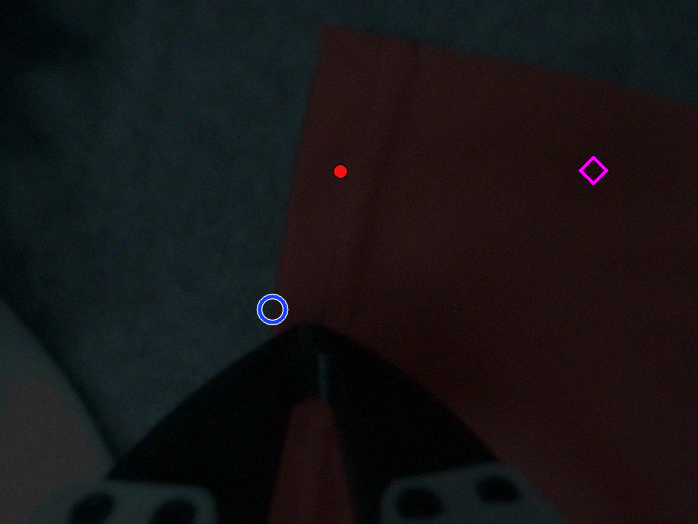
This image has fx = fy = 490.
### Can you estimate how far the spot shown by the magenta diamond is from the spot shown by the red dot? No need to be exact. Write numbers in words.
two inches

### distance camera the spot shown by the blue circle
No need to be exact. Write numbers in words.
five inches

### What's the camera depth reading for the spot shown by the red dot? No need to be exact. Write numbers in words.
four inches

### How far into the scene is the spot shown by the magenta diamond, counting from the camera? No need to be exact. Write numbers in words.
four inches

